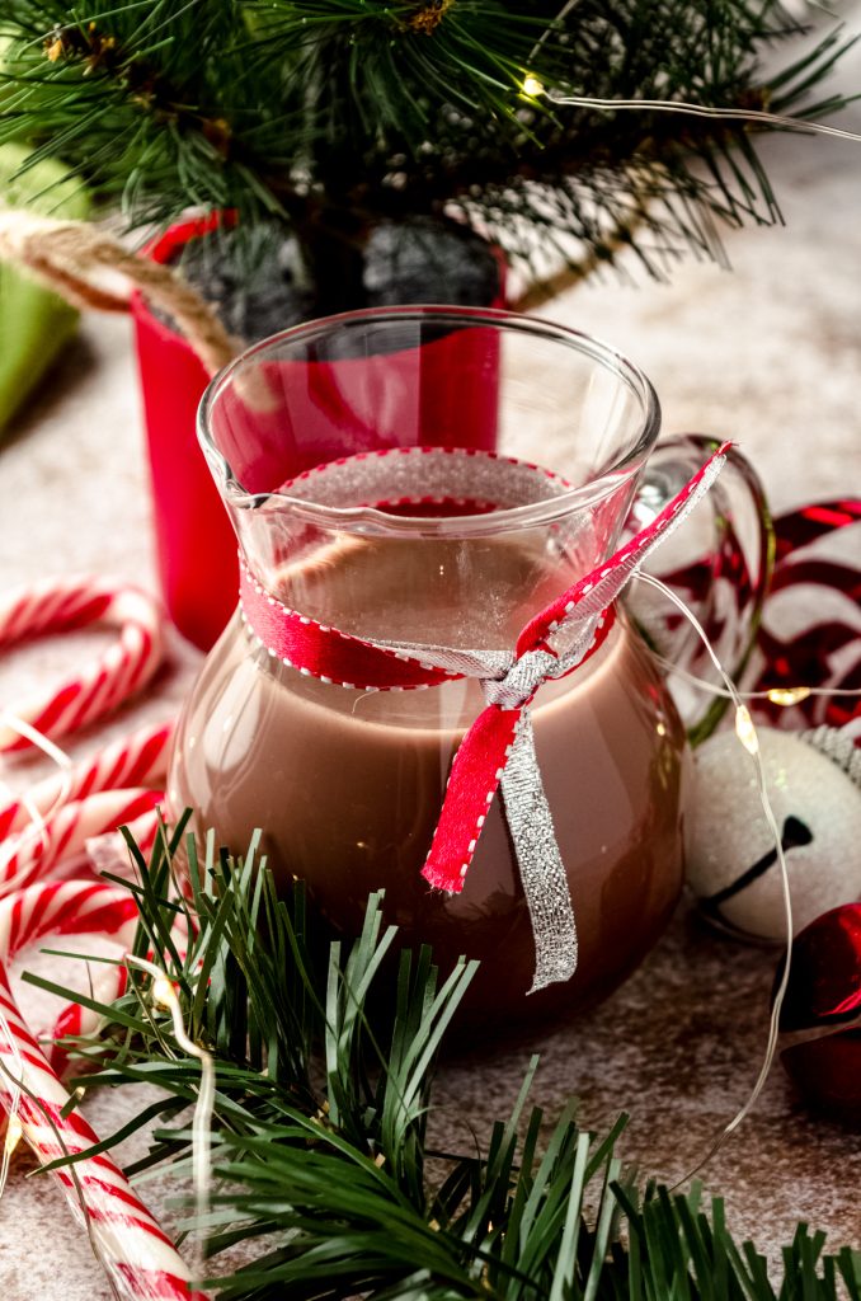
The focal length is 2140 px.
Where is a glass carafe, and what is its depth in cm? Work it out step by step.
Location: (440, 563)
Edge pixels: (398, 309), (497, 1017)
Size in the image = √((497 − 398)² + (1017 − 309)²) = 715 px
Physical size ≈ 12.0 cm
Distance = focal length × physical size / size in the image = 2140 × 12.0 / 715 = 35.9 cm
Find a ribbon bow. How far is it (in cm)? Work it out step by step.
Location: (497, 719)
Edge pixels: (481, 653), (532, 989)
Size in the image = √((532 − 481)² + (989 − 653)²) = 340 px
Physical size ≈ 5.3 cm
Distance = focal length × physical size / size in the image = 2140 × 5.3 / 340 = 33.4 cm
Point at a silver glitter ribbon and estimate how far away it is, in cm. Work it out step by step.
Location: (527, 787)
Edge pixels: (503, 651), (558, 978)
Size in the image = √((558 − 503)² + (978 − 651)²) = 332 px
Physical size ≈ 5.3 cm
Distance = focal length × physical size / size in the image = 2140 × 5.3 / 332 = 34.2 cm
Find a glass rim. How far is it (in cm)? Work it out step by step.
Location: (438, 522)
Edge pixels: (201, 432), (657, 417)
Size in the image = √((657 − 201)² + (432 − 417)²) = 456 px
Physical size ≈ 7.3 cm
Distance = focal length × physical size / size in the image = 2140 × 7.3 / 456 = 34.3 cm
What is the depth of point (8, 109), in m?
0.372
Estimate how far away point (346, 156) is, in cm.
42.3
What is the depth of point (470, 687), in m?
0.345
